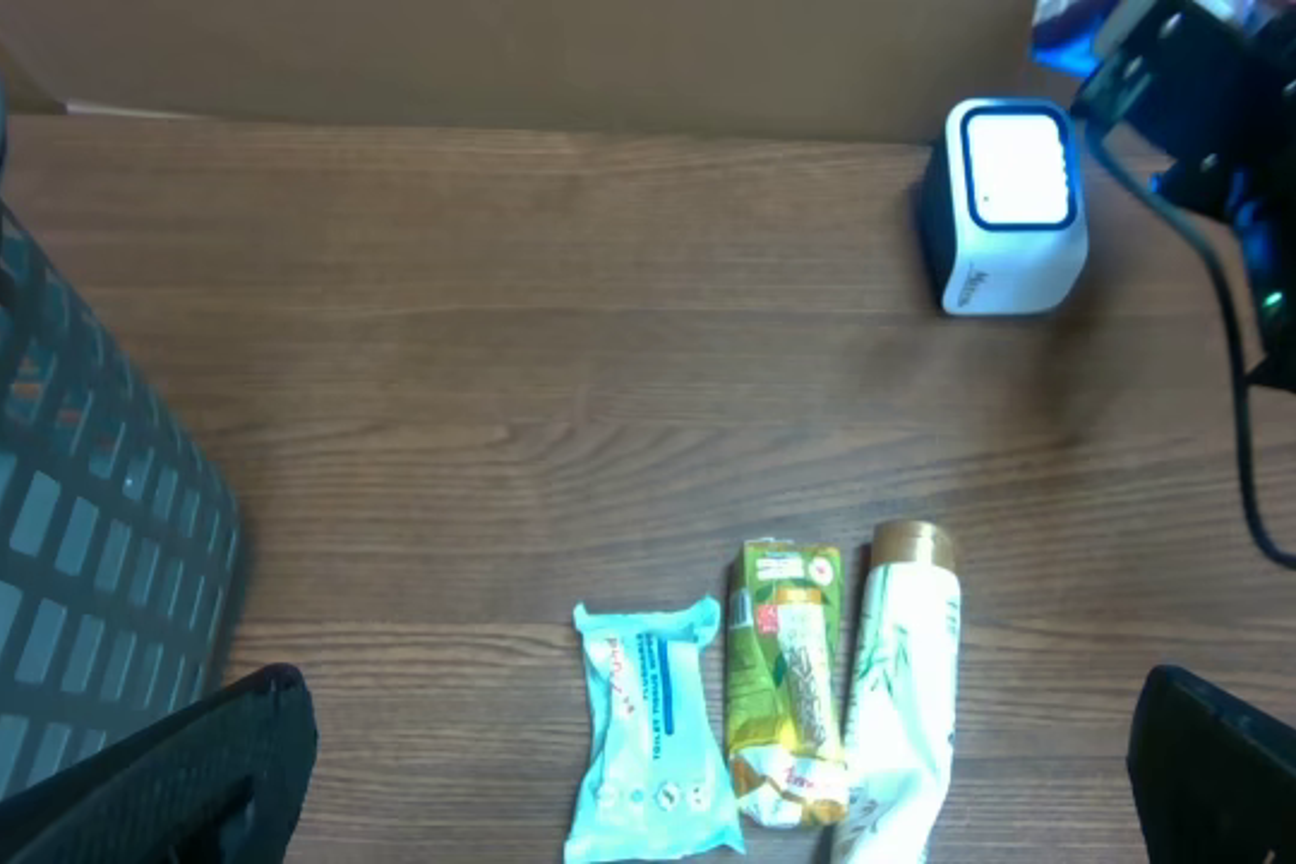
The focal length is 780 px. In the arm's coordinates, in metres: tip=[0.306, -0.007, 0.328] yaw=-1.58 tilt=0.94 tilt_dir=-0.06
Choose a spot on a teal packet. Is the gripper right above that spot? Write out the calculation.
Teal packet: at (654, 814)
Going straight down, the gripper lands at: (654, 805)
Gap right in the picture: about 0.000 m
Gap up in the picture: about -0.004 m
Picture right, in the arm's axes = (cos(yaw), sin(yaw)) = (cos(-1.58), sin(-1.58)) = (-0.009, -1.000)
Picture up, in the arm's axes = (-sin(yaw), cos(yaw)) = (1.000, -0.009)
Move = gap right * picture right + gap up * picture up = 0.000 * (-0.009, -1.000) + (-0.004) * (1.000, -0.009) = (-0.004, 0.000) m
New position = tip + move = (0.306, -0.007) + (-0.004, 0.000) = (0.302, -0.007) m
Distance to move = sqrt((-0.004)^2 + 0.000^2) = 0.004 m
Lined up (within 0.02 m)? 0.004 < 0.02, so yes
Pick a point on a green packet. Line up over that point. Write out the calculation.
Green packet: at (788, 579)
Going straight down, the gripper lands at: (654, 805)
Gap right in the picture: about 0.063 m
Gap up in the picture: about 0.105 m
Picture right, in the arm's axes = (cos(yaw), sin(yaw)) = (cos(-1.58), sin(-1.58)) = (-0.009, -1.000)
Picture up, in the arm's axes = (-sin(yaw), cos(yaw)) = (1.000, -0.009)
Move = gap right * picture right + gap up * picture up = 0.063 * (-0.009, -1.000) + 0.105 * (1.000, -0.009) = (0.104, -0.064) m
New position = tip + move = (0.306, -0.007) + (0.104, -0.064) = (0.410, -0.071) m
Distance to move = sqrt(0.104^2 + (-0.064)^2) = 0.122 m
Lined up to begin with (within 0.02 m)? 0.122 >= 0.02, so no
